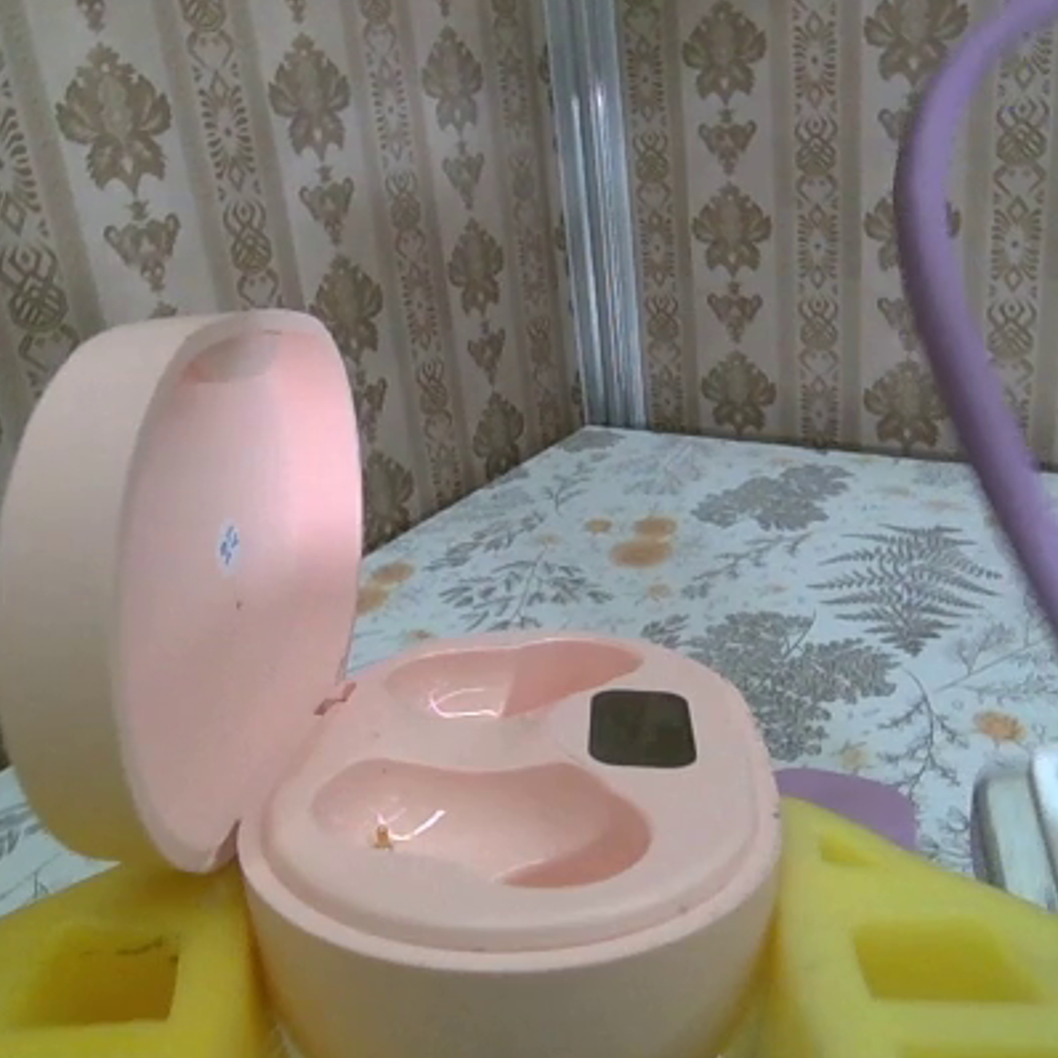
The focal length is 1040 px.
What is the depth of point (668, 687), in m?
0.091
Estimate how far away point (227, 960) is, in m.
0.065
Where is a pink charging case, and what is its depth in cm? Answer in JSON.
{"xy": [503, 841], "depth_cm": 7.2}
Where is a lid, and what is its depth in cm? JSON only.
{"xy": [179, 527], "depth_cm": 7.8}
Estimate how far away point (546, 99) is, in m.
0.835
